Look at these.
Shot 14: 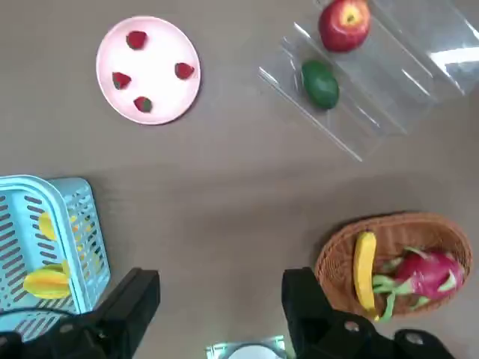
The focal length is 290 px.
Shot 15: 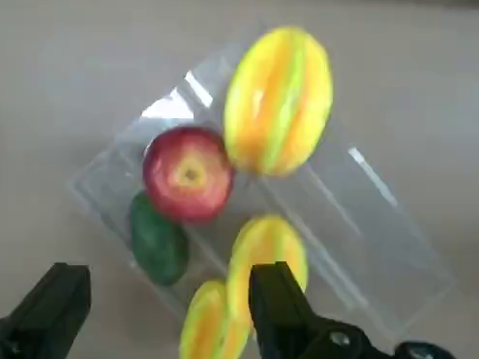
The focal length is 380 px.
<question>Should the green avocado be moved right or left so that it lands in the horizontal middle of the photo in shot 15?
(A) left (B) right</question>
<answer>(B) right</answer>
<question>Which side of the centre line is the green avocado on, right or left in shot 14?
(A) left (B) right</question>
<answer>(B) right</answer>
